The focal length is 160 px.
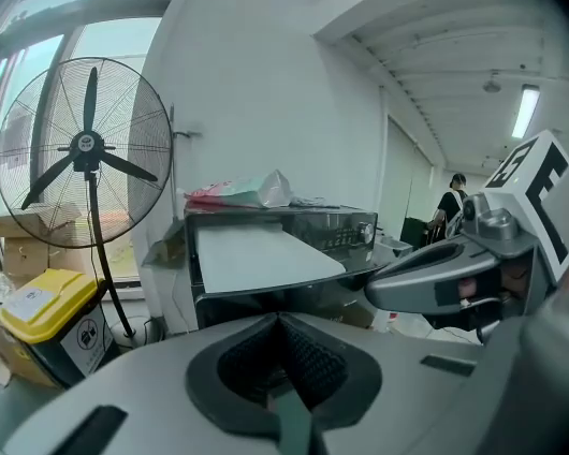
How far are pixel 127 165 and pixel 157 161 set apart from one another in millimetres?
140

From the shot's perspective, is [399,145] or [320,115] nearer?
[320,115]

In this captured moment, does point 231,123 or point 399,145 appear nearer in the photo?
point 231,123

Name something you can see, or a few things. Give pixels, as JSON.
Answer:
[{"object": "drawer", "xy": [254, 258]}]

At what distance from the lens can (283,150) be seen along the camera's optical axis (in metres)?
1.07

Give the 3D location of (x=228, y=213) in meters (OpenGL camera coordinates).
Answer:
(-0.100, 0.027, -0.277)

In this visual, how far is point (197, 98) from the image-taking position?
0.70 meters

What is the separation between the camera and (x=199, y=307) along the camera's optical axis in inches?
3.63

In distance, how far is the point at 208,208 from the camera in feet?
0.97

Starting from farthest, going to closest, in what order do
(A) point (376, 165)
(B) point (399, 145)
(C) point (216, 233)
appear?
(B) point (399, 145)
(A) point (376, 165)
(C) point (216, 233)

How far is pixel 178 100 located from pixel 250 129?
451 millimetres

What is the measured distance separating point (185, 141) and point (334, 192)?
1214 mm

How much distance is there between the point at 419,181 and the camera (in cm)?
317.4

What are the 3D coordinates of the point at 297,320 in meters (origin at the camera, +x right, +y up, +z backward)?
(0.009, -0.059, -0.093)

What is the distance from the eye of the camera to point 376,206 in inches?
74.55

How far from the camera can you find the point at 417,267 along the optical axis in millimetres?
104

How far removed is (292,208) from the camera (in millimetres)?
383

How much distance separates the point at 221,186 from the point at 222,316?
0.31 m
